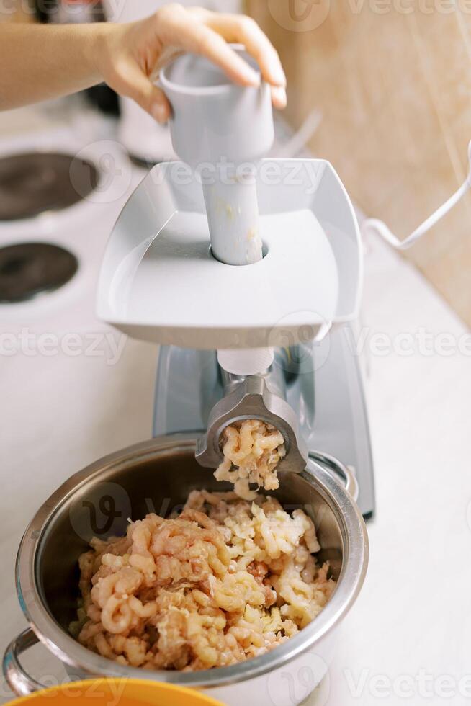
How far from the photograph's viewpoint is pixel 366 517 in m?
0.72

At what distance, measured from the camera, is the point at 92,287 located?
108cm

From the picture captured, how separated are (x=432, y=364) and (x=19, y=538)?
0.55 m

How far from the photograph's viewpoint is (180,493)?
683 mm

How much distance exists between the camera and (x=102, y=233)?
3.88ft

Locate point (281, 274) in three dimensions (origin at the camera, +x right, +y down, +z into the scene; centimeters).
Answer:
(3, -6, 52)

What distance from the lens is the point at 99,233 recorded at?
3.88 ft

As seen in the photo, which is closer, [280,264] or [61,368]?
[280,264]

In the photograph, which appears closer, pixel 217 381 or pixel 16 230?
pixel 217 381

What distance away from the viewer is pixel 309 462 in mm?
609

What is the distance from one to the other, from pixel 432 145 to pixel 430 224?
261mm

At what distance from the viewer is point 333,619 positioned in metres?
0.49

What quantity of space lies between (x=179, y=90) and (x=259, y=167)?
0.16 m

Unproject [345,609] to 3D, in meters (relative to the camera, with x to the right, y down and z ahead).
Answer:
(0.08, 0.18, 0.49)

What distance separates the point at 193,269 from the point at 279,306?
8cm

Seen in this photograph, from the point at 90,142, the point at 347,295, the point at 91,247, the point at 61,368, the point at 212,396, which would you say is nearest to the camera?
the point at 347,295

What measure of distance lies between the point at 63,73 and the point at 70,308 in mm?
482

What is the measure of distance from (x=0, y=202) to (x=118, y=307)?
2.86 feet

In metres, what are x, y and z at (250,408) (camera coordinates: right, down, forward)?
(0.01, 0.04, 0.55)

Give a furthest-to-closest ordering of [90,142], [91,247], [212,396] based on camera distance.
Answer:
[90,142]
[91,247]
[212,396]

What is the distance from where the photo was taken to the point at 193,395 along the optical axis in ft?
2.42

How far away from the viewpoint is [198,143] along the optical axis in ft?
1.46

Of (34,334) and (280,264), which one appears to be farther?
(34,334)
